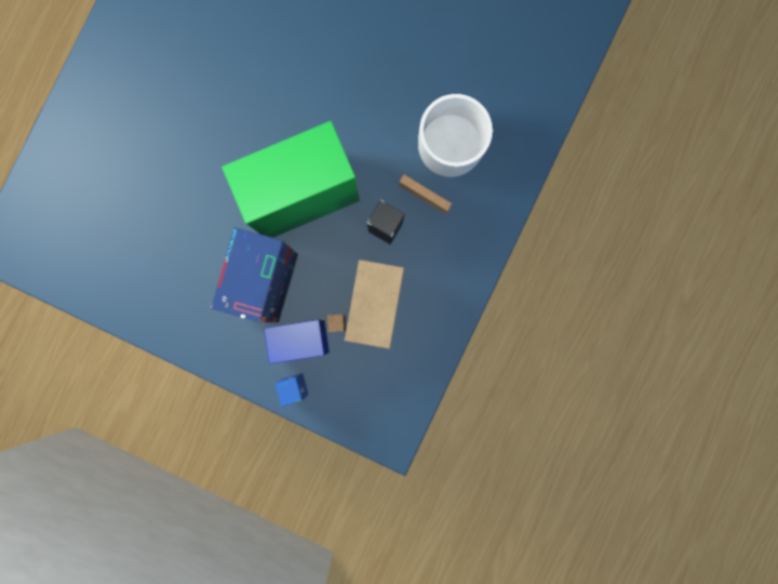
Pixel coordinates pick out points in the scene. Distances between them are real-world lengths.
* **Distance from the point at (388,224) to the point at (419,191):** 9.7 cm
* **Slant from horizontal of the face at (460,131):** 0°
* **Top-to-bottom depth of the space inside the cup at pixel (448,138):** 8.5 cm
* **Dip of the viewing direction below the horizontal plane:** 88°
